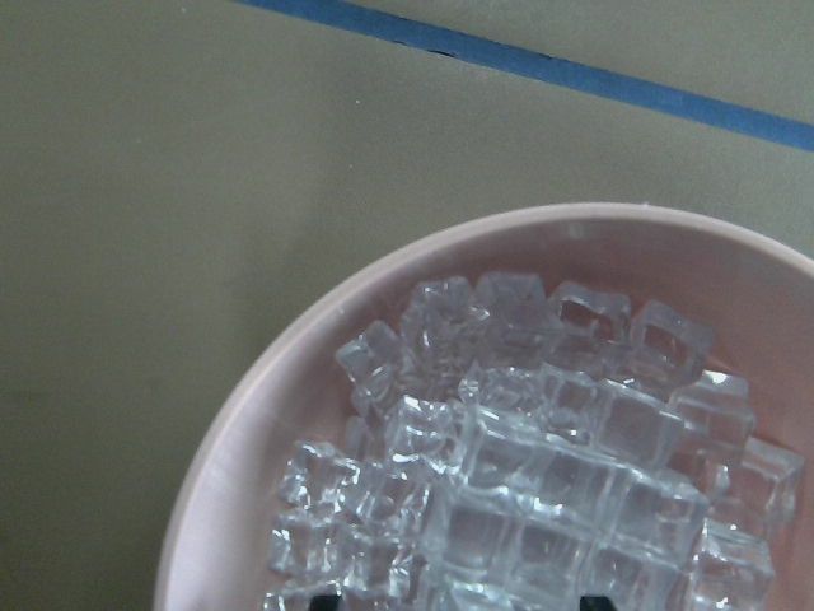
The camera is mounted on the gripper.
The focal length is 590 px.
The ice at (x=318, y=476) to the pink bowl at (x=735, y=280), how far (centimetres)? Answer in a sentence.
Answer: The segment joining the ice at (x=318, y=476) and the pink bowl at (x=735, y=280) has a length of 13.3 centimetres.
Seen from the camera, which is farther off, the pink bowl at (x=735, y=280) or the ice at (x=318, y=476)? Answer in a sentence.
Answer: Seen from the camera, of the pink bowl at (x=735, y=280) and the ice at (x=318, y=476) the further one is the ice.
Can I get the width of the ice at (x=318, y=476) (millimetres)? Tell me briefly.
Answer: Width-wise, the ice at (x=318, y=476) comes in at 19 millimetres.
